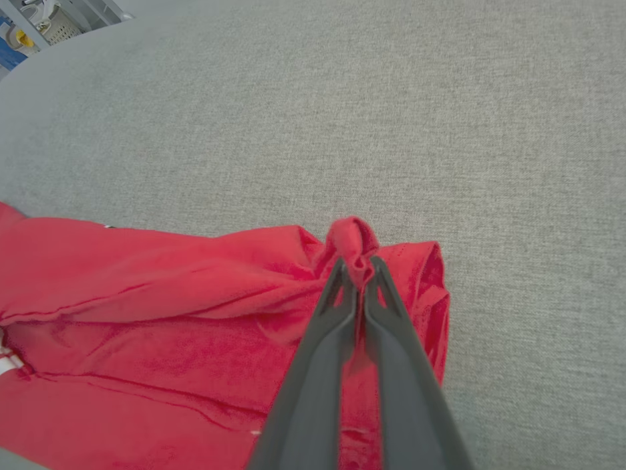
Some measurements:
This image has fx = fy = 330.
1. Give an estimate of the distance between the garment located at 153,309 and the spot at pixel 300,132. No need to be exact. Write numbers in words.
thirteen centimetres
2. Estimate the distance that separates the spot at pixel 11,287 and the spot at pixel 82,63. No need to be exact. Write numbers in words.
twenty-seven centimetres
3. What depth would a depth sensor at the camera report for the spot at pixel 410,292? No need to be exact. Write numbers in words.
thirteen centimetres
